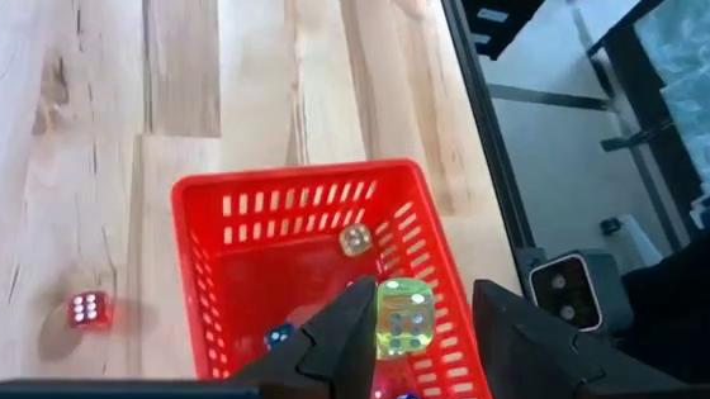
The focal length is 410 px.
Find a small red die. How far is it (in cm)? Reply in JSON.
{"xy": [88, 308], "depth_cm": 17.4}
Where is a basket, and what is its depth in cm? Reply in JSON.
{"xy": [260, 219], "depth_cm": 20.2}
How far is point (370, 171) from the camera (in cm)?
20.0
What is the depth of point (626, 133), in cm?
192.3
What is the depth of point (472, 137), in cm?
31.2
